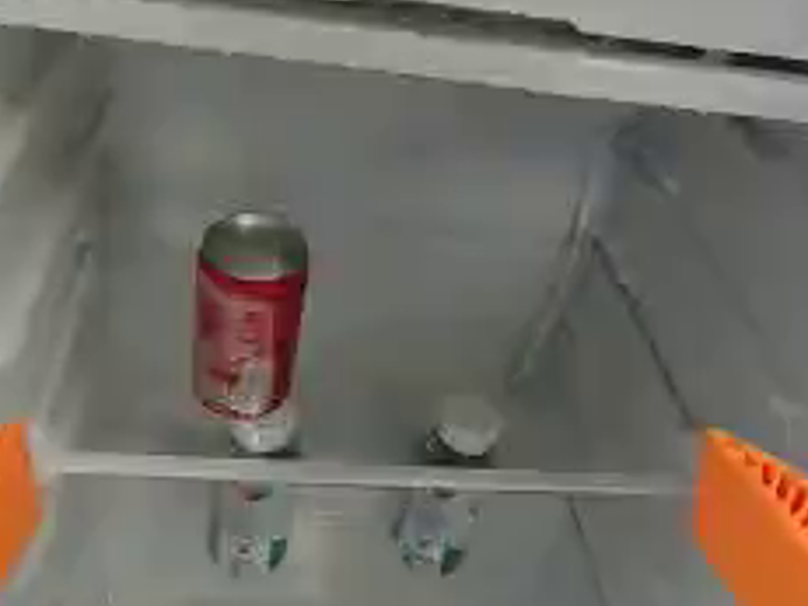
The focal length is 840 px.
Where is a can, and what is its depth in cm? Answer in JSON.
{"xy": [253, 264], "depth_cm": 41.8}
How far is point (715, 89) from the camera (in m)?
0.333
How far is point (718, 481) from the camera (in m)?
0.177
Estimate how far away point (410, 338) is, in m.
0.739
